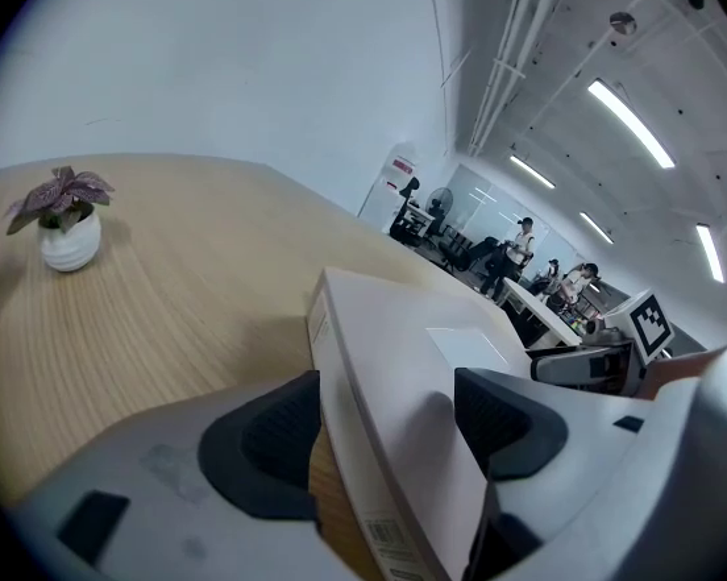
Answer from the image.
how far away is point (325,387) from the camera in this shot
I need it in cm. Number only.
12.4
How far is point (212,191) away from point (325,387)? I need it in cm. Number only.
38.3
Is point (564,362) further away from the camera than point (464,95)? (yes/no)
no
